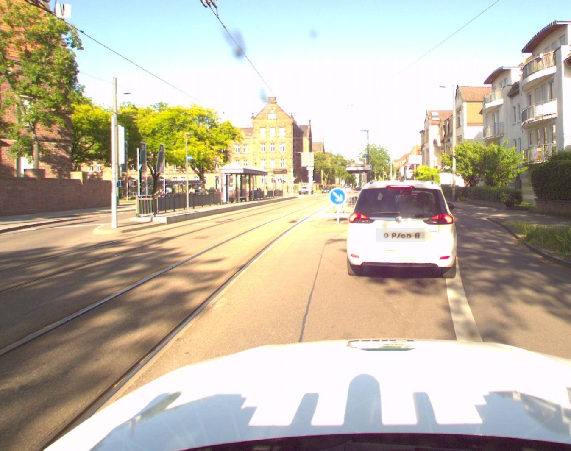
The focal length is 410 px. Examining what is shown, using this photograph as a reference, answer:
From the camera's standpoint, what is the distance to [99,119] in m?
60.0

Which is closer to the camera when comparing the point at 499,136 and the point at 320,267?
the point at 320,267

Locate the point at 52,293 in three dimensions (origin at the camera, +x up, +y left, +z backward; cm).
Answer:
(-96, 332, -721)

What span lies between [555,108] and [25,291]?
1029 inches

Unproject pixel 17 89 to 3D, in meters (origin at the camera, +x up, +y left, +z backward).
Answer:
(10.29, 19.36, -35.15)

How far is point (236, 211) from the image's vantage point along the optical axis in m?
27.6

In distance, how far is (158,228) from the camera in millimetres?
17551

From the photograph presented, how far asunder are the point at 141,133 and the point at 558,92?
4905 centimetres

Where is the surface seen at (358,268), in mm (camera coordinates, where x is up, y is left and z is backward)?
(-667, -1193, -6437)

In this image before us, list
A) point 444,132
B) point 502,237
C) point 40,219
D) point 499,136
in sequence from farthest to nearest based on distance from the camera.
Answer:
point 444,132 > point 499,136 > point 40,219 > point 502,237

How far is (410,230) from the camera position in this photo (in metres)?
6.34

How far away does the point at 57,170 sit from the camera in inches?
1685

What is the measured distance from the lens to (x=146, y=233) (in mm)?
16000

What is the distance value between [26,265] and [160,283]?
4.33 meters

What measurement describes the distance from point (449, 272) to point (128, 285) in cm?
515

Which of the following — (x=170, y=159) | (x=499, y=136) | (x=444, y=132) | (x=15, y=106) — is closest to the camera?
(x=499, y=136)

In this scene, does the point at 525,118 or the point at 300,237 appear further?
the point at 525,118

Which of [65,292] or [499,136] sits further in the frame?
[499,136]

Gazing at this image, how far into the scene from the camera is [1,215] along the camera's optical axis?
85.0 ft

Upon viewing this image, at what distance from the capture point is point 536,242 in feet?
29.9

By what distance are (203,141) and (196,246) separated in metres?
50.0

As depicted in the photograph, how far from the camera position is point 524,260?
7820mm

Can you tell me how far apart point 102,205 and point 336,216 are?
81.2 feet
